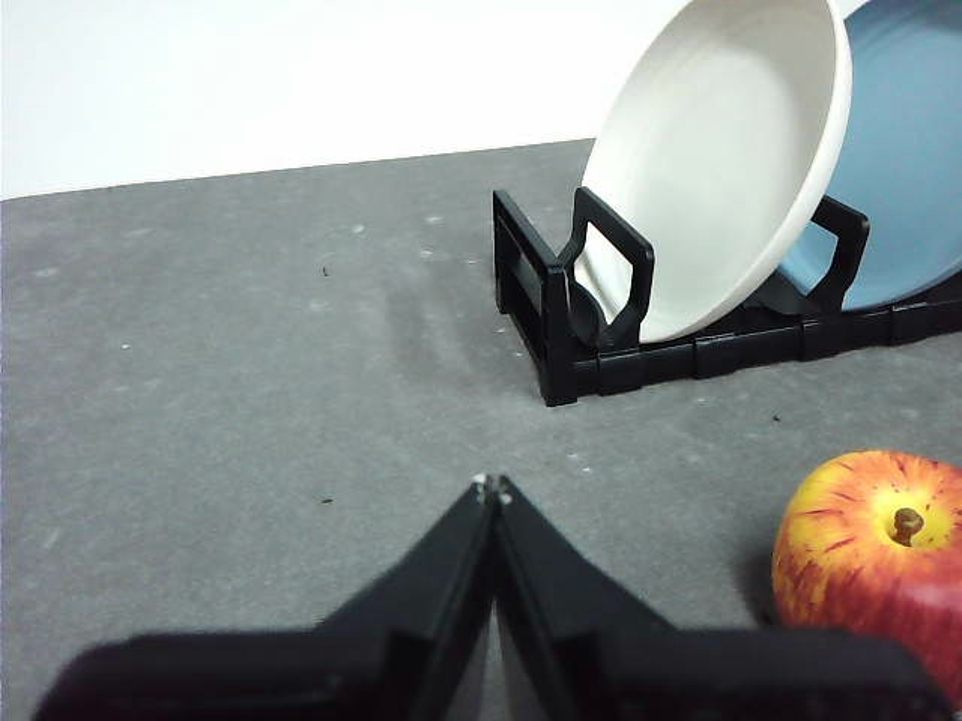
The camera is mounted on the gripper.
Operator: Say the depth of the light blue plate at x=902, y=149. Reply in plain English.
Robot: The distance between the lens and the light blue plate at x=902, y=149 is 397 mm.
Operator: how far r the fingers from the red apple at x=880, y=543
Reply in plain English.
Robot: Right now, the red apple at x=880, y=543 is 125 mm from the gripper tips.
Operator: distance camera the black plate rack at x=559, y=323
Reply in plain English.
Robot: The estimated depth of the black plate rack at x=559, y=323 from the camera is 338 mm.
Operator: Compute the x-y correction (tool frame, no approach) needed to point the gripper at the light blue plate at x=902, y=149. Reply in plain English.
Robot: The sideways and vertical offset from the gripper's axis to the light blue plate at x=902, y=149 is 238 mm to the right and 48 mm up.
Operator: What's the camera depth reading for the white plate at x=717, y=159? Reply in plain English.
Robot: Measured from the camera, the white plate at x=717, y=159 is 378 mm away.
Operator: How should I move, left or right, to get my gripper in line with the black plate rack at x=559, y=323? Reply in plain English.
Robot: Compared with the jaws, the black plate rack at x=559, y=323 is off to the right.
